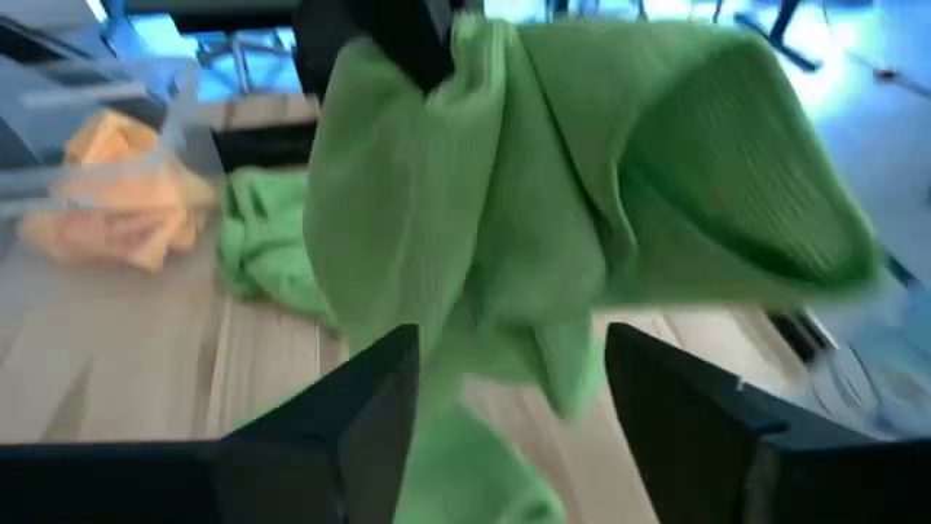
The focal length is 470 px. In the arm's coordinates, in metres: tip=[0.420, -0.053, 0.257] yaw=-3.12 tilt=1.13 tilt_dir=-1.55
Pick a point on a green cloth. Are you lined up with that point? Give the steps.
Green cloth: at (259, 246)
Where the gripper would land if lowered straight down: below the image
Gap right in the image ≈ -0.210 m
Gap up in the image ≈ 0.254 m
Image right, in the arm's axes = (cos(yaw), sin(yaw)) = (cos(-3.12), sin(-3.12)) = (-1.000, -0.022)
Image up, in the arm's axes = (-sin(yaw), cos(yaw)) = (0.022, -1.000)
Move = gap right × image right + gap up × image up = -0.210 × (-1.000, -0.022) + 0.254 × (0.022, -1.000) = (0.216, -0.249) m
New position = tip + move = (0.420, -0.053) + (0.216, -0.249) = (0.636, -0.302) m
Length of the move = √(0.216² + (-0.249)²) = 0.330 m
Lined up (within 0.02 m)? 0.330 ≥ 0.02, so no
